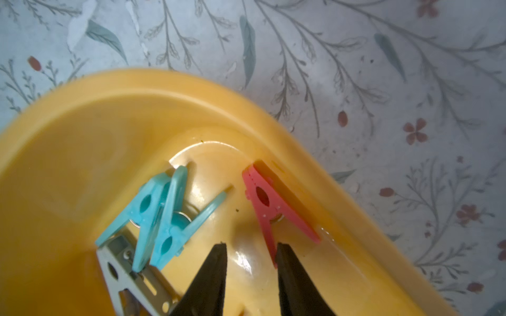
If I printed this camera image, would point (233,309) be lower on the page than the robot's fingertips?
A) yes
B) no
A
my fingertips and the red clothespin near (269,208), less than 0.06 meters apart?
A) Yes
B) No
A
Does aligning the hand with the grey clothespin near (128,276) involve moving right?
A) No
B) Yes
A
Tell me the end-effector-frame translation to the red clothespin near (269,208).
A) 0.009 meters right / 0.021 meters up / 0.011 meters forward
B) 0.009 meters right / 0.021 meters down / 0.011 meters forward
A
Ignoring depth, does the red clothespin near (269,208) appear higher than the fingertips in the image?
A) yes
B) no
A
